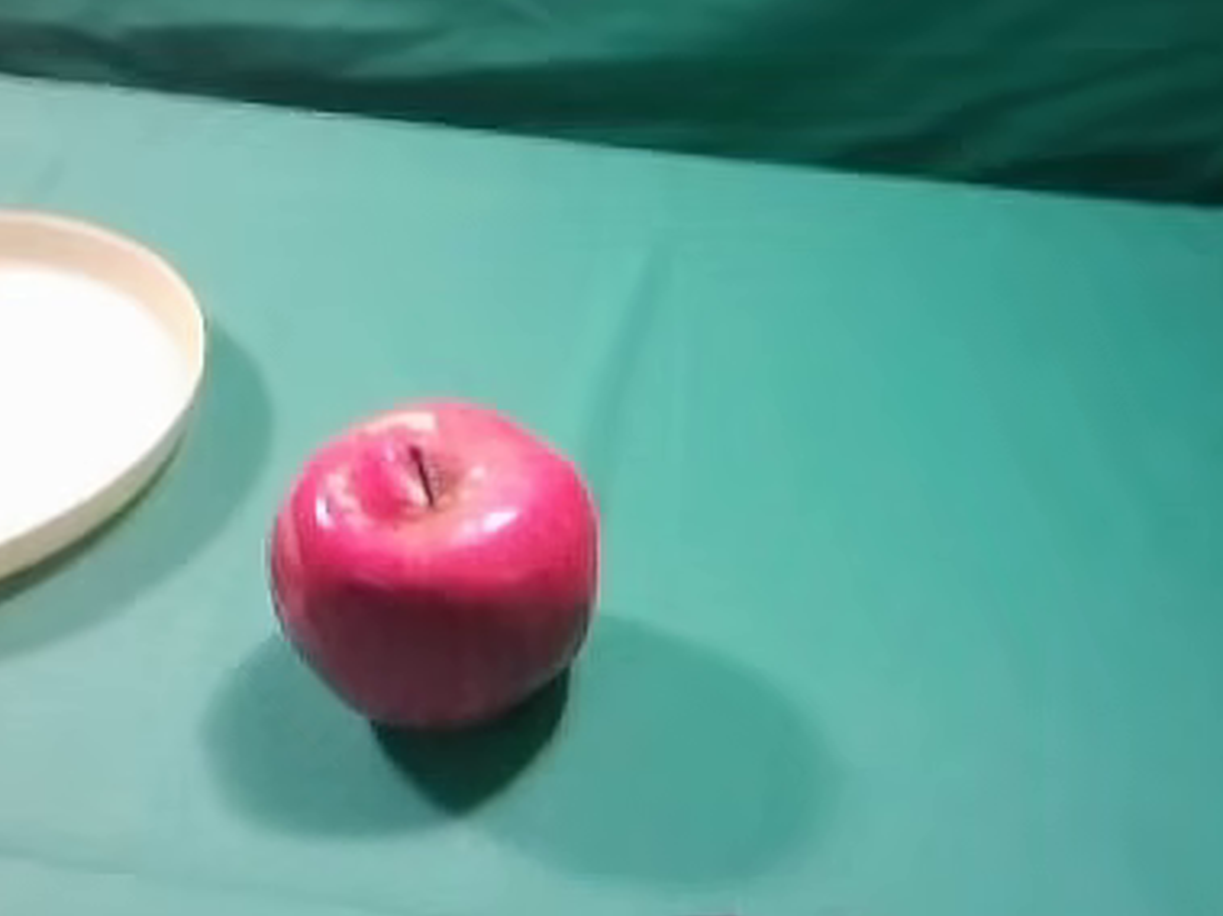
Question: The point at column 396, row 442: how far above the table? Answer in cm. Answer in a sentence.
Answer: Relative to the table, the height of the point at column 396, row 442 is 7.0 centimeters.

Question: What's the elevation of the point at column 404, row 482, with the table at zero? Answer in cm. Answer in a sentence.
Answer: The point at column 404, row 482 is 6.7 centimeters above the table.

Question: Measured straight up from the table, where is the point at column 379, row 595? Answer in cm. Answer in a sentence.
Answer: Relative to the table, the height of the point at column 379, row 595 is 6.1 centimeters.

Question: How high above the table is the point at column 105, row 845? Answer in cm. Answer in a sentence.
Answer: Relative to the table, the height of the point at column 105, row 845 is 0.0 centimeters.

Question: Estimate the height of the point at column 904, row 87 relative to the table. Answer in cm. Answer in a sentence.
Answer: Relative to the table, the height of the point at column 904, row 87 is 1.7 centimeters.

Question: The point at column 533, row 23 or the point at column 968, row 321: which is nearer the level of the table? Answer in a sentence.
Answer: The one that's lower is the point at column 968, row 321.

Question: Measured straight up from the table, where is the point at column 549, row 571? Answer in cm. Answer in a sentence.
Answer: Measured up from the table, the point at column 549, row 571 is at 5.9 centimeters.

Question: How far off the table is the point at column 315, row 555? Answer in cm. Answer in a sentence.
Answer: The point at column 315, row 555 is 6.3 centimeters above the table.

